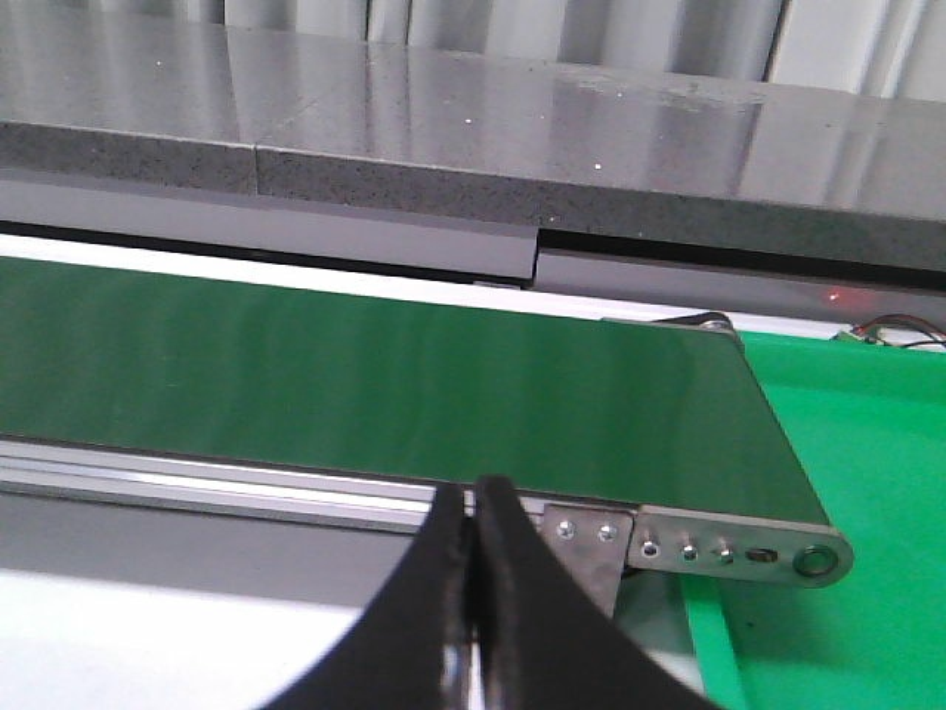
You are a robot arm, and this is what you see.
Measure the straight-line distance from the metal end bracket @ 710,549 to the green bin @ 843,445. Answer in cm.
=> Around 21.5 cm.
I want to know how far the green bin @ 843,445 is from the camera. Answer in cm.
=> Roughly 44.0 cm from the viewpoint.
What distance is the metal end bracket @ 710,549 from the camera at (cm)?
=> About 27.3 cm.
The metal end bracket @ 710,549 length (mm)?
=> Estimated 82 mm.
